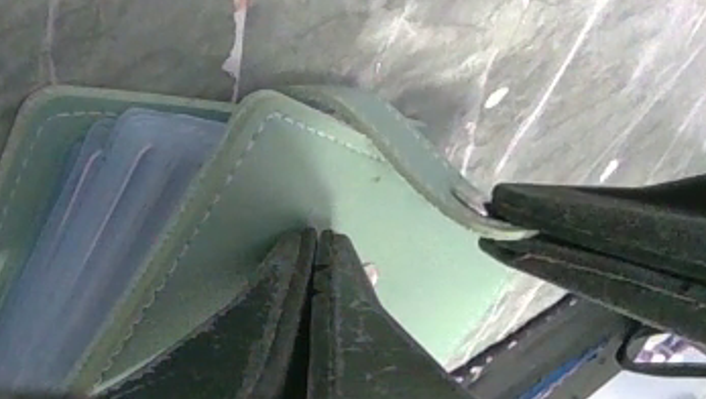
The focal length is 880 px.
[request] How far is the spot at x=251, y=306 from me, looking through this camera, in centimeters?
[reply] I'd estimate 10.6 cm.
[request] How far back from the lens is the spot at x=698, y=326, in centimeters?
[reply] The depth is 12.9 cm.
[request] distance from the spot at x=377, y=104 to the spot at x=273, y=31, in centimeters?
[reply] roughly 2.3 cm
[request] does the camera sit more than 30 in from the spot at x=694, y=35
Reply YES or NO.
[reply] NO
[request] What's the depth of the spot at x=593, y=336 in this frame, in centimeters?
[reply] It's 42.9 cm away.
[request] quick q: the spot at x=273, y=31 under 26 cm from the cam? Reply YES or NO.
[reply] YES
